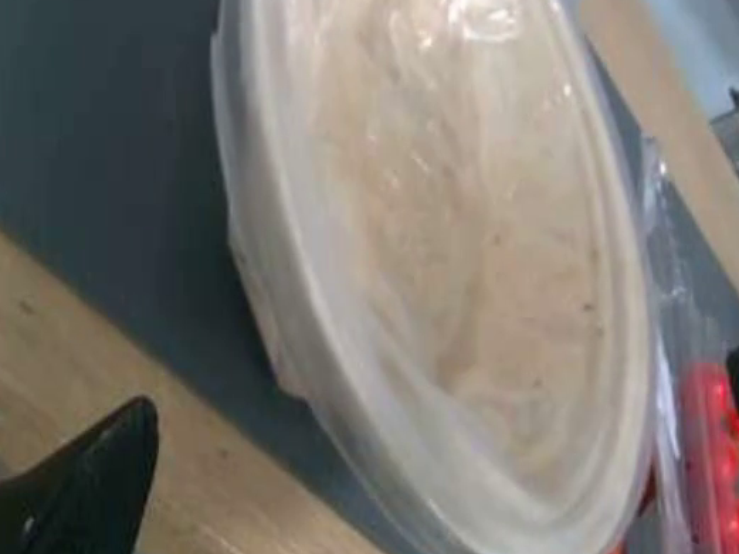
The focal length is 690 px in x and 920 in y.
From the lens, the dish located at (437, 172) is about 8.3 inches away.
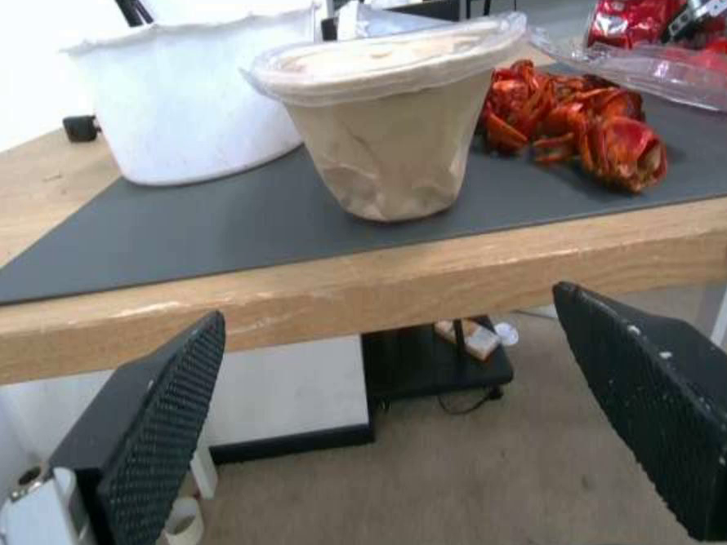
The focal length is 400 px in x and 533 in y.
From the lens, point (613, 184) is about 8.6 inches away.
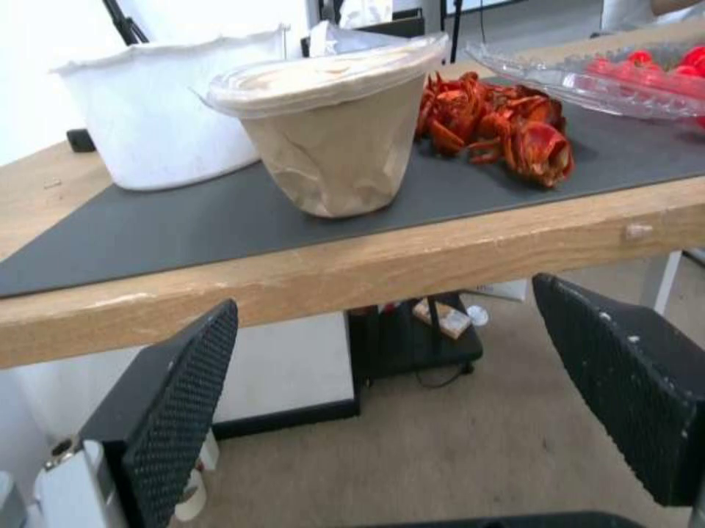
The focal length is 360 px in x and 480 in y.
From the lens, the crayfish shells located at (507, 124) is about 9.1 inches away.
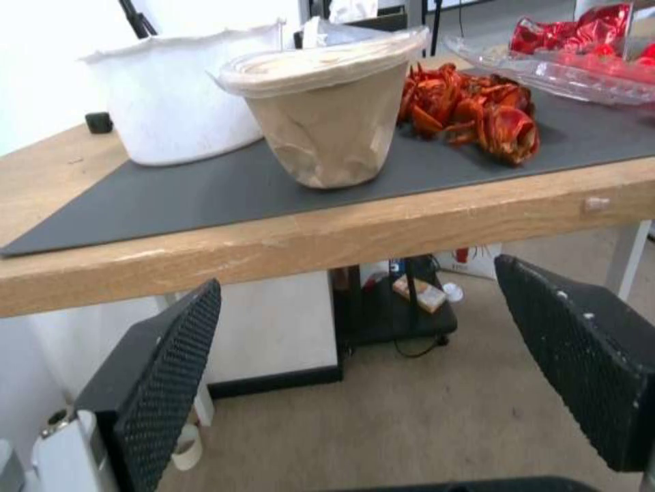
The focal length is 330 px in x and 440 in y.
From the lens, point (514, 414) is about 37.0 inches away.
